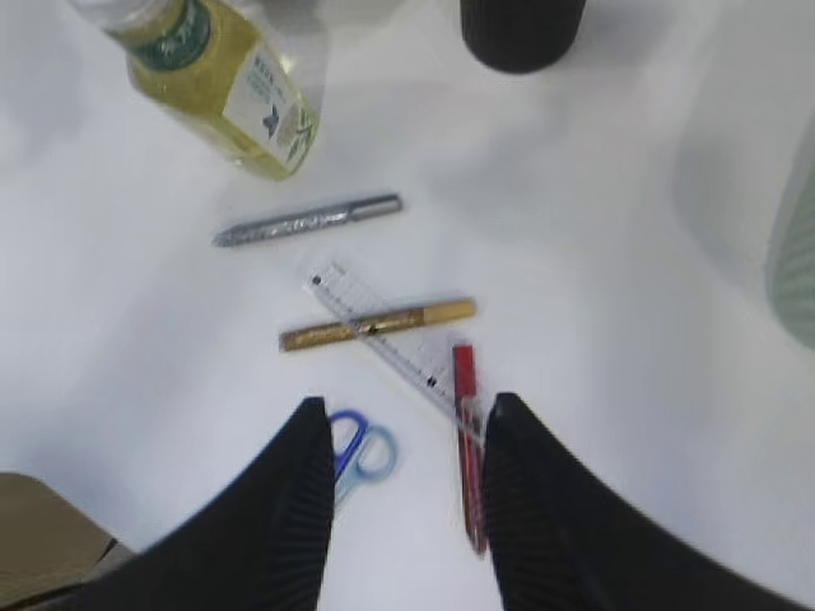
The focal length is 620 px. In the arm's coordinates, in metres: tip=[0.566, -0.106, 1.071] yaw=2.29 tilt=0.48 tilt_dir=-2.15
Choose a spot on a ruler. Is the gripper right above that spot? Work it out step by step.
Ruler: pixel (383, 334)
Spot straight below the gripper: (456, 337)
Error right in the picture ≈ -0.048 m
Error up in the picture ≈ 0.002 m
Picture right, in the arm's axes = (cos(yaw), sin(yaw)) = (cos(2.29), sin(2.29)) = (-0.659, 0.752)
Picture up, in the arm's axes = (-sin(yaw), cos(yaw)) = (-0.752, -0.659)
Move = error right * picture right + error up * picture up = -0.048 * (-0.659, 0.752) + 0.002 * (-0.752, -0.659) = (0.030, -0.037) m
Target = tip + move = (0.566, -0.106) + (0.030, -0.037) = (0.596, -0.143) m
Length of the move = sqrt(0.030^2 + (-0.037)^2) = 0.048 m
Lined up (within 0.02 m)? 0.048 >= 0.02, so no
